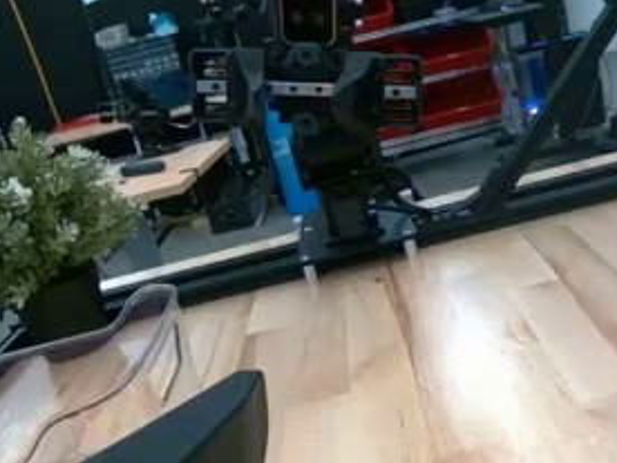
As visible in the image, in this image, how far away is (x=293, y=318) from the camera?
2.191ft

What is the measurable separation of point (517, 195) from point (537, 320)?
28.2 centimetres

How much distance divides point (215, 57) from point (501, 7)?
10.752ft

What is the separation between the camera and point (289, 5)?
589 mm

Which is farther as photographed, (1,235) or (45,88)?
(45,88)

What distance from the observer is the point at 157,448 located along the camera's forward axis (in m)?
0.079

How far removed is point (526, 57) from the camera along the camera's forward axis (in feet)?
11.346

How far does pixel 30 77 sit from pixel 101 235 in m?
3.755

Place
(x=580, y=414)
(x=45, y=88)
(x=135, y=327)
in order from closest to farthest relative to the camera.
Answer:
(x=580, y=414) < (x=135, y=327) < (x=45, y=88)

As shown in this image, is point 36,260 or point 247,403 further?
point 36,260

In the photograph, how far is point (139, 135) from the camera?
3.381 meters

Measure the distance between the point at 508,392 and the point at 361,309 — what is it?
8.49 inches

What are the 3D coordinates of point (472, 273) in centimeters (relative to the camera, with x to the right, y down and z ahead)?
(15.2, 3.9, 65.3)

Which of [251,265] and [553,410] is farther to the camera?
[251,265]

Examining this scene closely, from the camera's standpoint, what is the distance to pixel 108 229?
0.697 m

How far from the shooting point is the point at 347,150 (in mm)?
706

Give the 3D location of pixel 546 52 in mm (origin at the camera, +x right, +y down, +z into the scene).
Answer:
(1154, -862, 3437)

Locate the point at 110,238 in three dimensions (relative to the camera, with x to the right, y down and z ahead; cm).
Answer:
(-18.0, 0.8, 70.2)

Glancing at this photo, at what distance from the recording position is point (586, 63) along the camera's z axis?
72.7 centimetres

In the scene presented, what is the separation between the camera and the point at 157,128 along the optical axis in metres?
3.358

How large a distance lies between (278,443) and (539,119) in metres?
0.458

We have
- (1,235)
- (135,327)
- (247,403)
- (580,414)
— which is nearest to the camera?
(247,403)

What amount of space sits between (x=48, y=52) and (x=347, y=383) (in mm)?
3983
